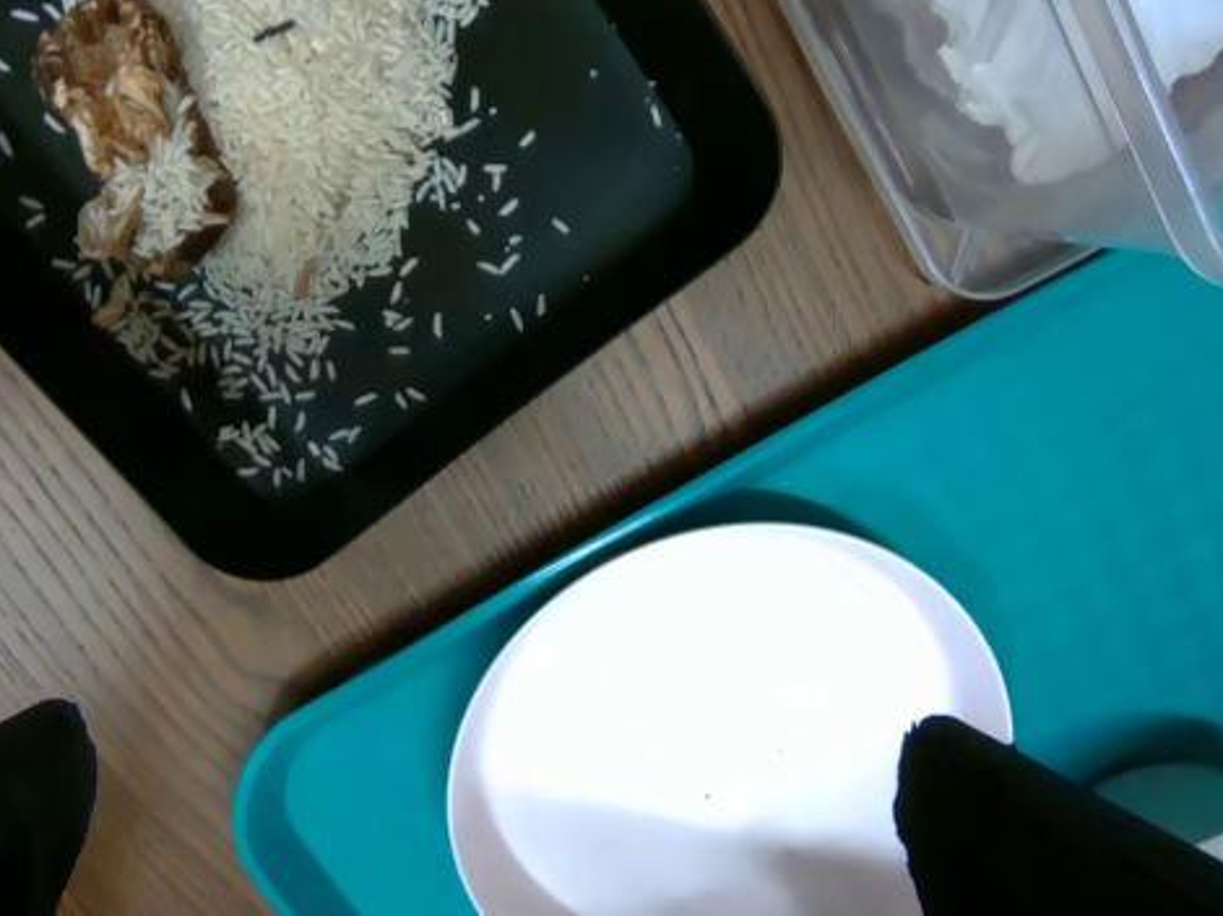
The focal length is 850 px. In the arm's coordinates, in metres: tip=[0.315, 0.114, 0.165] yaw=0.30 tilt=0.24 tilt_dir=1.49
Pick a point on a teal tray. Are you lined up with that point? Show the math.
Teal tray: pixel (1078, 459)
Where the gripper would land: (451, 442)
Gap right in the picture ≈ 0.206 m
Gap up in the picture ≈ -0.010 m
Picture right, in the arm's axes = (cos(yaw), sin(yaw)) = (cos(0.30), sin(0.30)) = (0.955, 0.296)
Picture up, in the arm's axes = (-sin(yaw), cos(yaw)) = (-0.296, 0.955)
Move = gap right × picture right + gap up × picture up = 0.206 × (0.955, 0.296) + (-0.010) × (-0.296, 0.955) = (0.200, 0.051) m
Goal = tip + move = (0.315, 0.114) + (0.200, 0.051) = (0.515, 0.165) m
Length of the move = √(0.200² + 0.051²) = 0.206 m
Lined up (within 0.02 m)? 0.206 ≥ 0.02, so no
